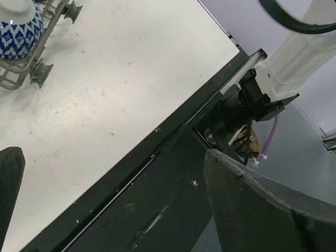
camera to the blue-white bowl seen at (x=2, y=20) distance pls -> Somewhere near 0.364 m.
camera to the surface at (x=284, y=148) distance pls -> Somewhere near 0.727 m.
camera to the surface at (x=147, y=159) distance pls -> Somewhere near 0.489 m.
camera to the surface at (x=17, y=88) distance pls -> Somewhere near 0.398 m.
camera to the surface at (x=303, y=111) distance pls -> Somewhere near 0.856 m.
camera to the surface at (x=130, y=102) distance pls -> Somewhere near 0.512 m.
